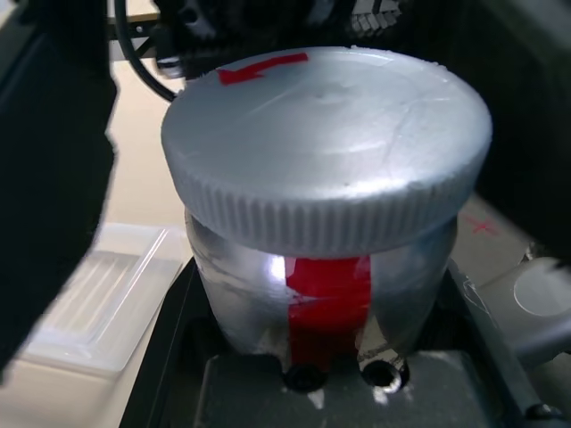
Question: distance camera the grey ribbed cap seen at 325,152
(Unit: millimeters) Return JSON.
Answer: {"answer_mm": 54}

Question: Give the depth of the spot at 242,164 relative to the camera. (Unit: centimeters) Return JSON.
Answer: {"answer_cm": 5.3}

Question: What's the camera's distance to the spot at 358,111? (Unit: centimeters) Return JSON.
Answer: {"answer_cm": 6.2}

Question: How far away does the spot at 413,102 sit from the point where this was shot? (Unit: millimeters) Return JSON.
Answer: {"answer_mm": 63}

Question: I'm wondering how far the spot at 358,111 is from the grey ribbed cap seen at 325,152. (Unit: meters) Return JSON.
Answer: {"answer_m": 0.013}

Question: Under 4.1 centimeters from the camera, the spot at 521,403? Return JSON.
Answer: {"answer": false}

